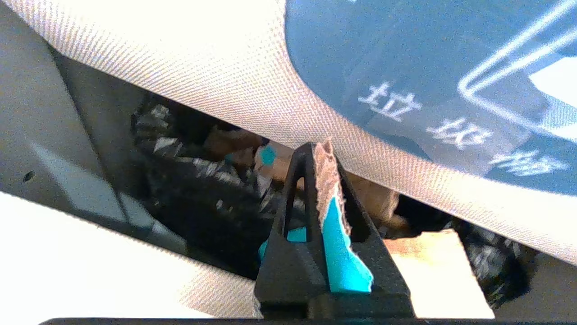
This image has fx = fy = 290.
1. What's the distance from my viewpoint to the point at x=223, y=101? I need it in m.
Seen from the camera, the point at x=223, y=101 lies at a depth of 0.136 metres.
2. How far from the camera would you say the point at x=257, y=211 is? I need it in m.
The distance between the lens and the point at x=257, y=211 is 0.219 metres.
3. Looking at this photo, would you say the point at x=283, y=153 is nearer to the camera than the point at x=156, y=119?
No
